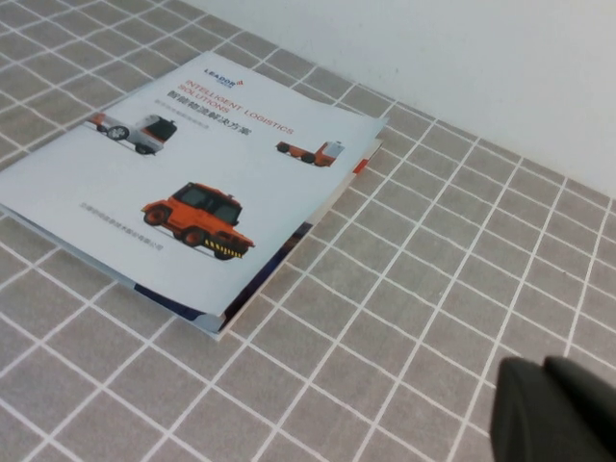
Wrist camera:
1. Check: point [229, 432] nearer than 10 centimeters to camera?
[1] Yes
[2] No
2
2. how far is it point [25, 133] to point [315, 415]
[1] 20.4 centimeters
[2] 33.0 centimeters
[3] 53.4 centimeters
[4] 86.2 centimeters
2
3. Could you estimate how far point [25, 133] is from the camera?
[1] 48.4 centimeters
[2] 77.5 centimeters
1
